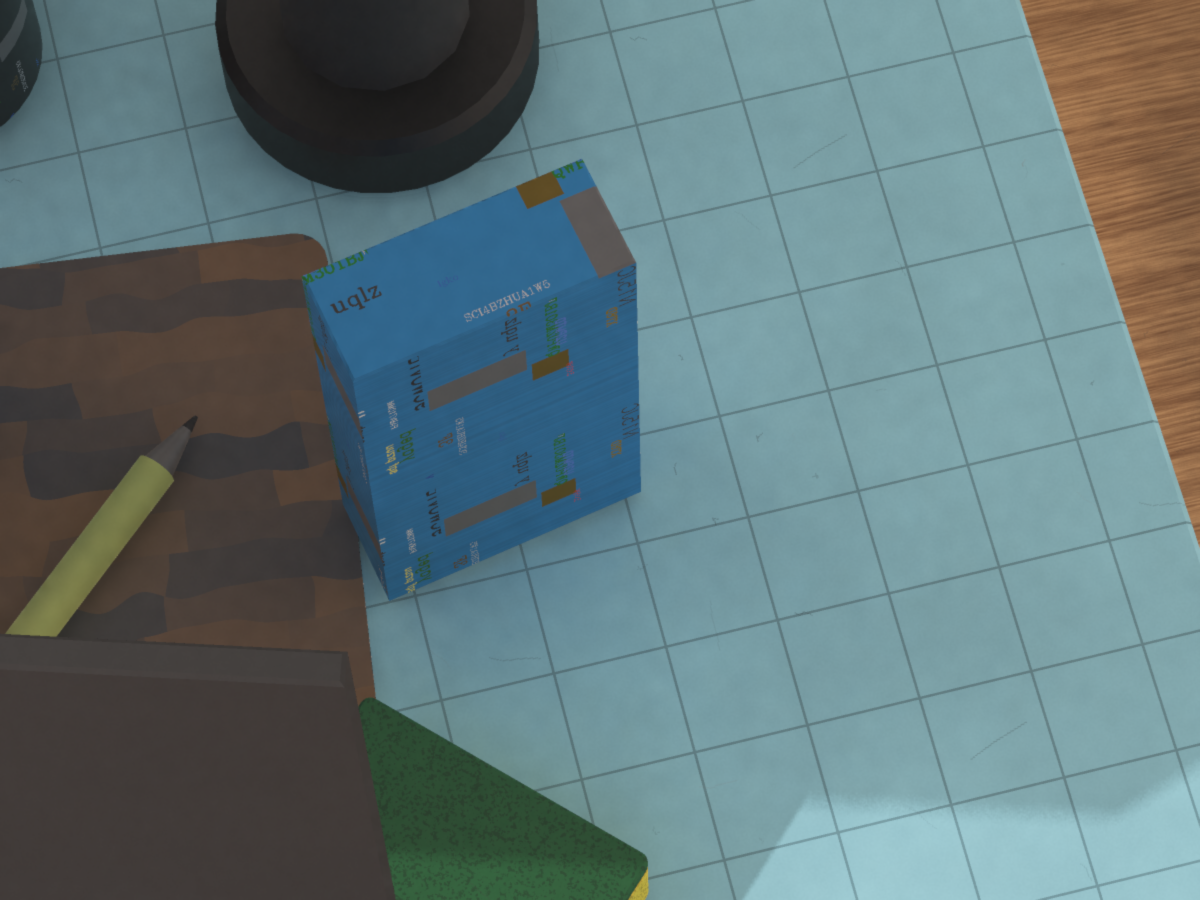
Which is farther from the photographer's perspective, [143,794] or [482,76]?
[482,76]

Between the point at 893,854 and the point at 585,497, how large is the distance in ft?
0.499

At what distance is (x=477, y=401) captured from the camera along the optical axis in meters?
1.315

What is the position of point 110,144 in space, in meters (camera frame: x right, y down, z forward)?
(-0.166, -0.104, 1.493)

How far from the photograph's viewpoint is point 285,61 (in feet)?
4.806

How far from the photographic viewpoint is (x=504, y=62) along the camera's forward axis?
1.463 metres

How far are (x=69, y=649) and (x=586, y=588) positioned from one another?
51.2cm

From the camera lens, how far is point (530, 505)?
1404 millimetres

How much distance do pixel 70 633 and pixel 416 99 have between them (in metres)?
0.211

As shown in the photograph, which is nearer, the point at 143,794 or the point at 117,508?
the point at 143,794

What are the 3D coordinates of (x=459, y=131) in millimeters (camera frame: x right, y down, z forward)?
(-47, -106, 1457)

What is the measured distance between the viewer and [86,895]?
42.01 inches

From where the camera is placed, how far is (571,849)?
1354 mm

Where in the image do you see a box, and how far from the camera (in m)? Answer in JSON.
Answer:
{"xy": [481, 377], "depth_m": 1.301}

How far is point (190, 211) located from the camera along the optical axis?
1482mm

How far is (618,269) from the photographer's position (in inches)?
50.29

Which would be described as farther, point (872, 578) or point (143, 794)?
point (872, 578)

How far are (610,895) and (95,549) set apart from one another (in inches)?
8.19
